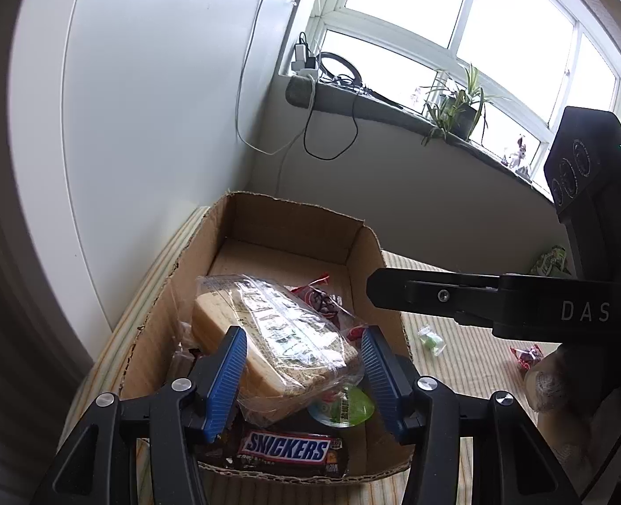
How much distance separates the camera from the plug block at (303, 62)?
around 65.1 cm
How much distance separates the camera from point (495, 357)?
around 28.0 cm
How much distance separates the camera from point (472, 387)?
around 23.4 cm
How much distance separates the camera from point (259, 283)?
around 20.1 cm
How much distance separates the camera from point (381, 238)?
around 81.7 cm
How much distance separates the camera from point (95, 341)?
around 15.2 cm
